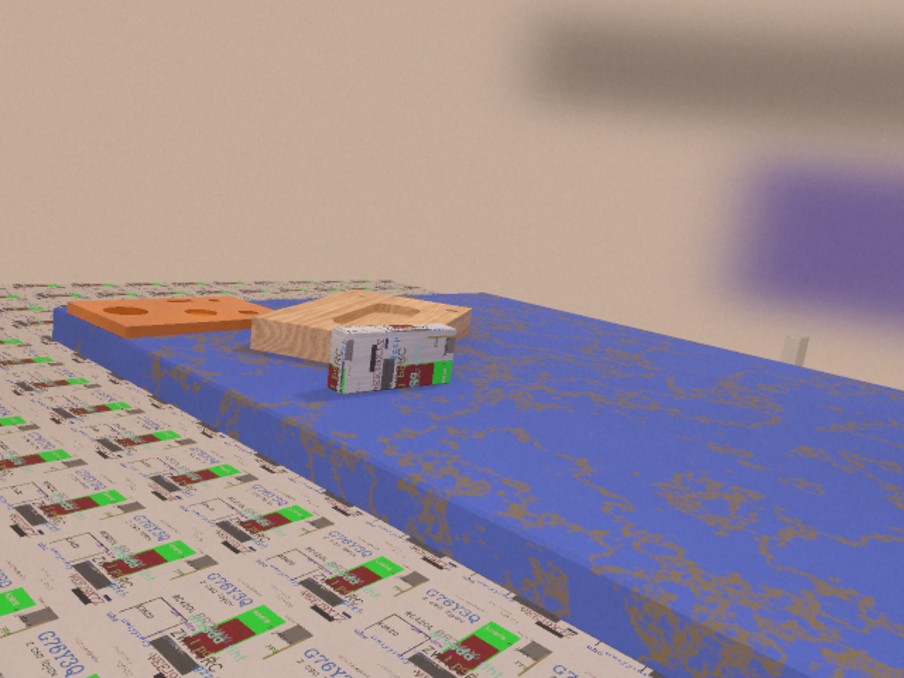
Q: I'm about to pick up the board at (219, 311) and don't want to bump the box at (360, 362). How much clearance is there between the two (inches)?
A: about 7 inches
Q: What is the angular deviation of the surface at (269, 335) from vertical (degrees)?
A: about 0 degrees
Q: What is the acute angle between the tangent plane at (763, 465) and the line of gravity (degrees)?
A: about 90 degrees
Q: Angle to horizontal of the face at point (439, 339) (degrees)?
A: about 90 degrees
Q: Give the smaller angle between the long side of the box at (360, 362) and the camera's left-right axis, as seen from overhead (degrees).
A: about 41 degrees
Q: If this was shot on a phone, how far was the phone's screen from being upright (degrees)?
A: about 11 degrees
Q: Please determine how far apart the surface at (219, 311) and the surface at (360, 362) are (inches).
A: about 9 inches
